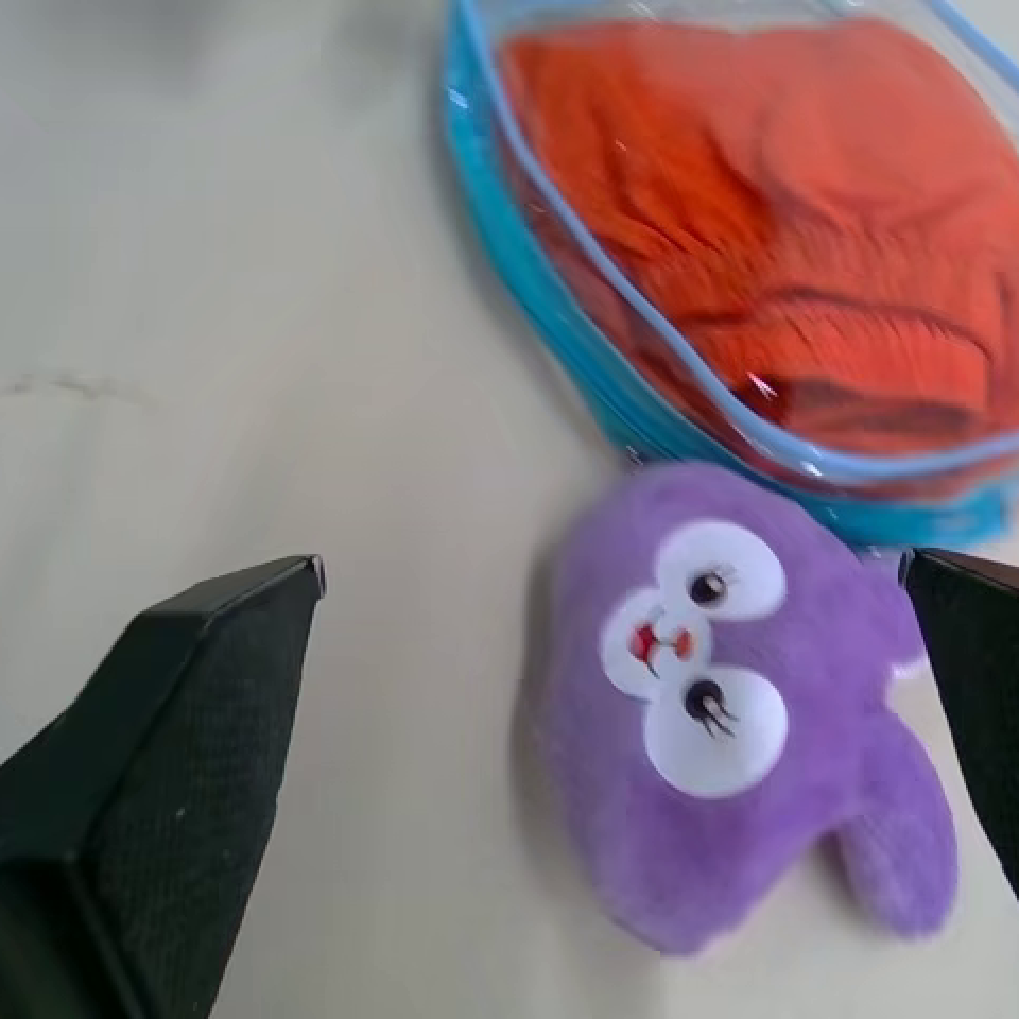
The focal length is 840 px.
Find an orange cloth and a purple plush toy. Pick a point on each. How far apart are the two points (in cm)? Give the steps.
Orange cloth: pixel (812, 192), depth ≈ 24.0 cm
Purple plush toy: pixel (722, 733), depth ≈ 15.0 cm
Difference across the image ≈ 13.8 cm
Depth difference = 24.0 - 15.0 = 9.0 cm
Distance = sqrt(difference across the image^2 + depth difference^2) = sqrt(13.8^2 + 9.0^2) = 16.5 cm
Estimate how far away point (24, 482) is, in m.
0.203
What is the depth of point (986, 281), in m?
0.232
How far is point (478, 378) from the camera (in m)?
0.234
